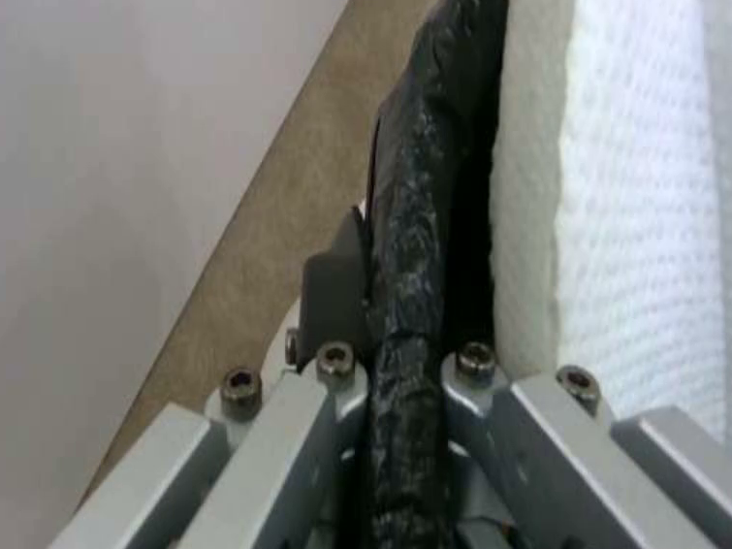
| nearer to lens (pixel (x=350, y=83) / pixel (x=308, y=183)) | pixel (x=308, y=183) |
| pixel (x=374, y=88) camera depth | 82.4 cm |
| depth order pixel (x=138, y=342) vs pixel (x=262, y=157) - farther | pixel (x=262, y=157) |
| Euclidean distance pixel (x=138, y=342) to pixel (x=350, y=83) | 49.2 cm |
| farther from lens, pixel (x=222, y=507) or pixel (x=143, y=383) | pixel (x=143, y=383) |
| Distance (pixel (x=308, y=183), pixel (x=143, y=383)) | 31.0 cm |
| dist pixel (x=222, y=507) to pixel (x=262, y=157) | 65.1 cm |
